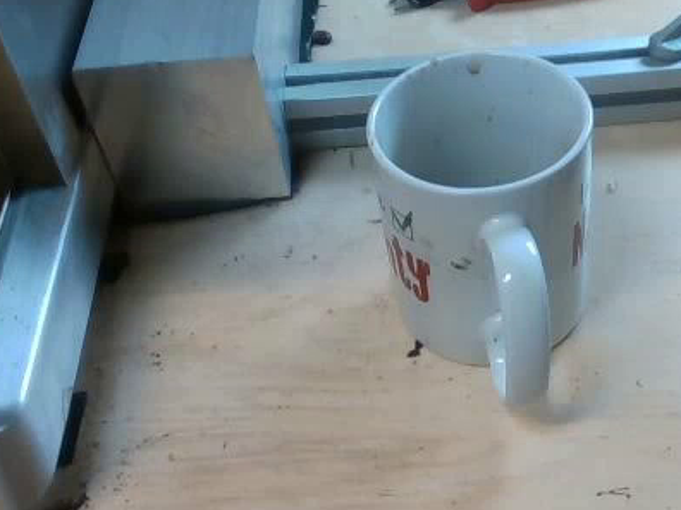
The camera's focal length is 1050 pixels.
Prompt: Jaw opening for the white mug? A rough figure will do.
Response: Approximately 8 centimetres.

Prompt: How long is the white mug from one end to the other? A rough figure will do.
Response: Approximately 12 centimetres.

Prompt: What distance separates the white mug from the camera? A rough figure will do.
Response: Approximately 44 centimetres.

